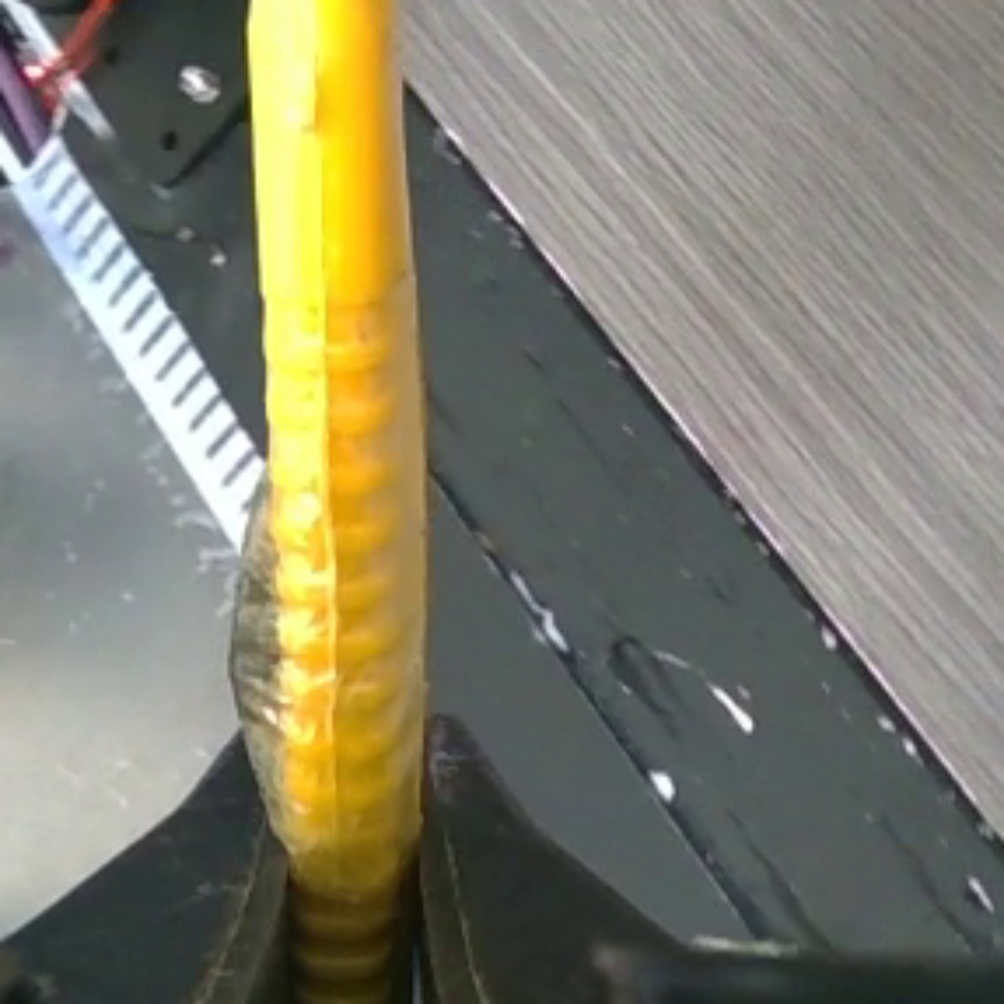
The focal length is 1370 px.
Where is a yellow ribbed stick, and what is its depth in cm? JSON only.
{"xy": [320, 29], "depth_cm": 7.5}
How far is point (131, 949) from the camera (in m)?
0.080
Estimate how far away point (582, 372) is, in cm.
36.3
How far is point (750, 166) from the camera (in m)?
0.339
